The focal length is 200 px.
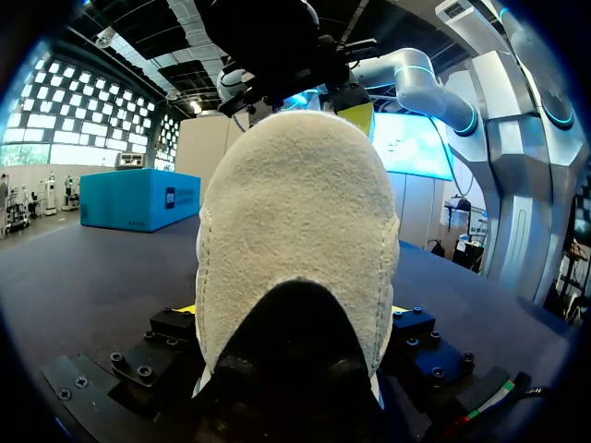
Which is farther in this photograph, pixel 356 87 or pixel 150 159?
pixel 150 159

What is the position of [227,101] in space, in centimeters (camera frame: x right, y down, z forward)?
(-5.7, -10.7, 13.7)

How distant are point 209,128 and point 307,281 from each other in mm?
2814

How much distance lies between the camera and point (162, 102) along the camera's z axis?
176.75 inches

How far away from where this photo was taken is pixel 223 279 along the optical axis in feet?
0.200

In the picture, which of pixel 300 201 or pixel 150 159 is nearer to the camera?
pixel 300 201

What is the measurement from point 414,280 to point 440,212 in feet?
9.829

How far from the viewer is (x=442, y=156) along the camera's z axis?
4.499 ft

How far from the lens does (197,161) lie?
2.318m

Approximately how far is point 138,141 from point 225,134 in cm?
459.3

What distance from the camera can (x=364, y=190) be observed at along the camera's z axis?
0.064 meters

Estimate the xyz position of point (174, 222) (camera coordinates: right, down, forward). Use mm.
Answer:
(-335, -9, 477)

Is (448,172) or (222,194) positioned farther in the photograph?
(448,172)

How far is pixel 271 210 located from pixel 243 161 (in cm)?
2.1

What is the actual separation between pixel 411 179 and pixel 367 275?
271.5 cm

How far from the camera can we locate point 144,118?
4128mm

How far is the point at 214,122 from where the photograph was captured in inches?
87.78

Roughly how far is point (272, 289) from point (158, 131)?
282.13 inches

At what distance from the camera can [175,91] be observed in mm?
4207

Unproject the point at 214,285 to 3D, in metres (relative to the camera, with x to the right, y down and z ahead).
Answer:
(-0.027, 0.021, 0.061)

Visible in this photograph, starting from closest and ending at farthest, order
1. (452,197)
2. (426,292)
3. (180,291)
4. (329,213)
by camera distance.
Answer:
(329,213), (180,291), (426,292), (452,197)

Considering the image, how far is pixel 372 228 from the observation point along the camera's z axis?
0.209ft

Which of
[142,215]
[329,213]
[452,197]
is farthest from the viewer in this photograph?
[452,197]
